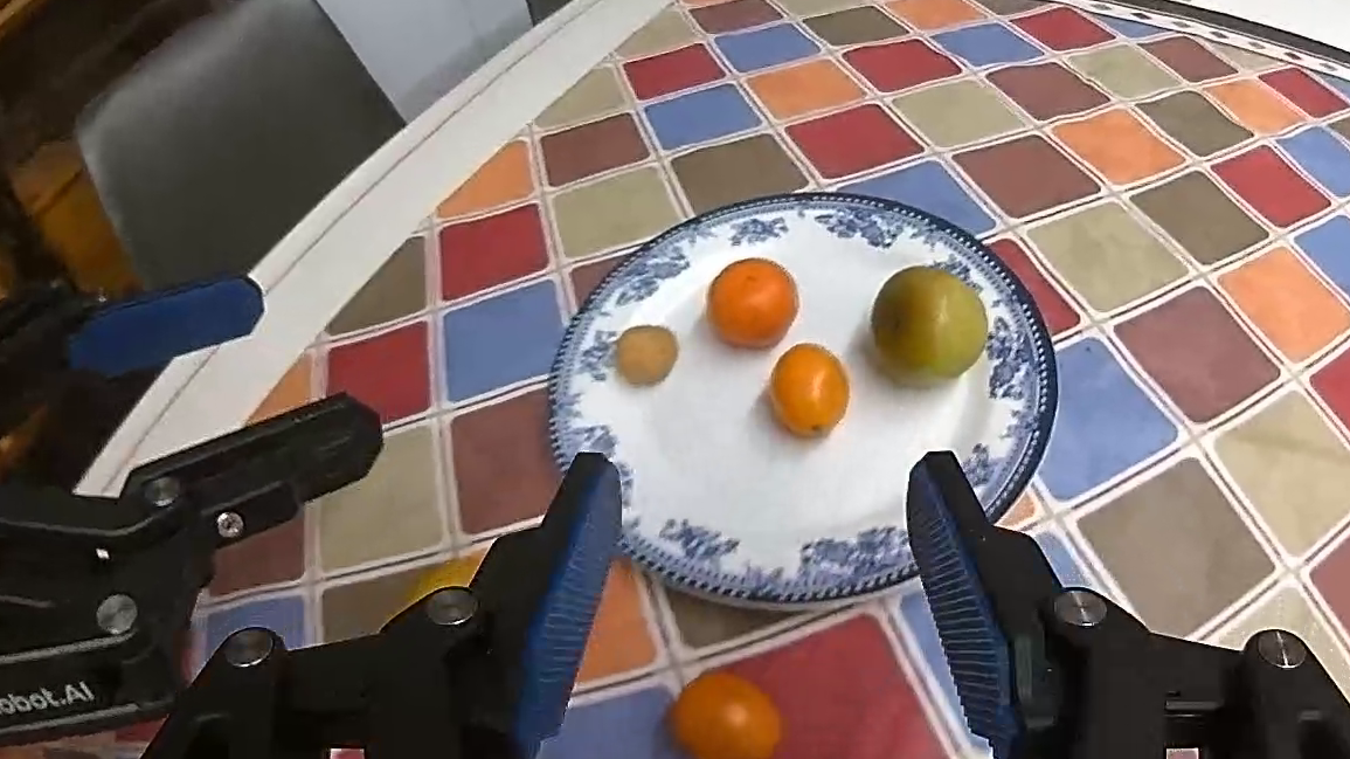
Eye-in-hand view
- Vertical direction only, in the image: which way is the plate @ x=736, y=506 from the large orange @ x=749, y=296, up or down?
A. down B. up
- A. down
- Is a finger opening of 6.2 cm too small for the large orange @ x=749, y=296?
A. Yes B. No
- B. No
